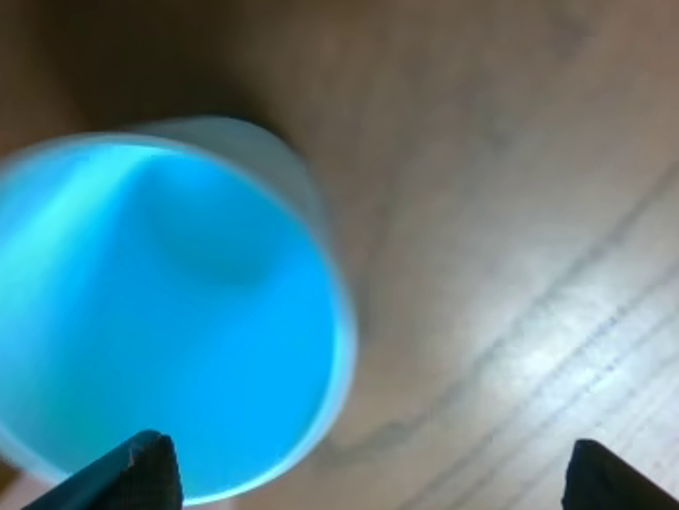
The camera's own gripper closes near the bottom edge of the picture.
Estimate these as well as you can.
left or right for the blue cup
left

